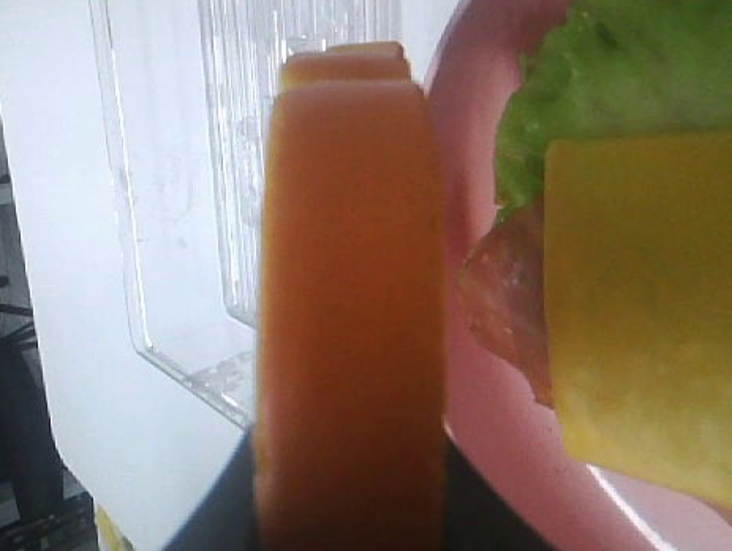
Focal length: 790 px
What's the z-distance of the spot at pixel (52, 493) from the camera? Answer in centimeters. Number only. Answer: 282.0
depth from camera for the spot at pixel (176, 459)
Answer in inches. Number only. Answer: 20.1
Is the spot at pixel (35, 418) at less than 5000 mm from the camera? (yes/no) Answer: yes
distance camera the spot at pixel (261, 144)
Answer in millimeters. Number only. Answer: 348
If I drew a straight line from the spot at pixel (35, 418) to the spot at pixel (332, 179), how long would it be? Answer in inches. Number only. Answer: 116.3
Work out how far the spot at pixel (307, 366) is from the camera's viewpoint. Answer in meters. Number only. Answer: 0.078
